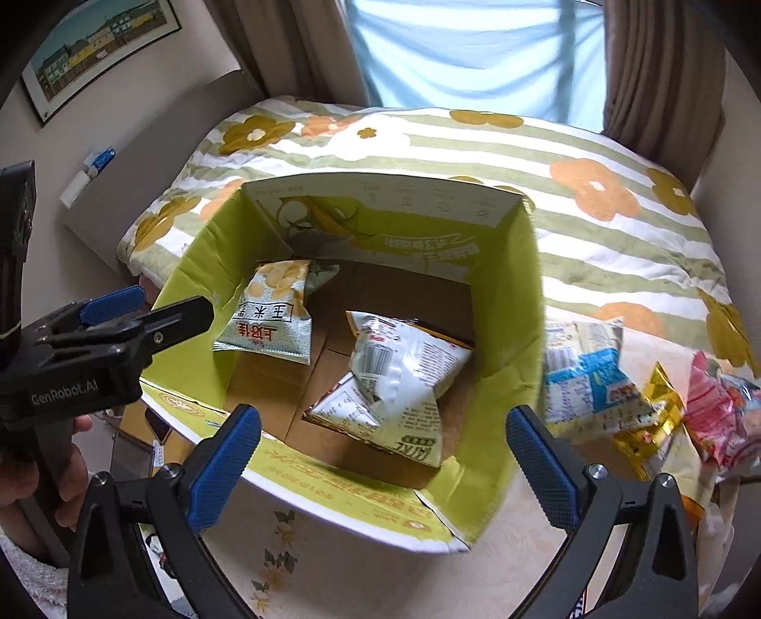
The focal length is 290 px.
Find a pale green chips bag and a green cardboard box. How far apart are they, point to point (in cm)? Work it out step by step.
Pale green chips bag: pixel (270, 314), depth: about 26.5 cm
Green cardboard box: pixel (503, 333), depth: about 20.4 cm
Difference across the image: about 19.7 cm
Depth difference = 26.5 - 20.4 = 6.1 cm
Straight-line distance = sqrt(difference across the image^2 + depth difference^2) = sqrt(19.7^2 + 6.1^2) = 20.6 cm
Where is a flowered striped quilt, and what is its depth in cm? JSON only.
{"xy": [570, 157], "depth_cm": 63.4}
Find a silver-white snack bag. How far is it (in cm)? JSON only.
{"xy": [399, 375], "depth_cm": 20.2}
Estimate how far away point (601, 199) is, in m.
0.56
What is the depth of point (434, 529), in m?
0.13
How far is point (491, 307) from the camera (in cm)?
24.0
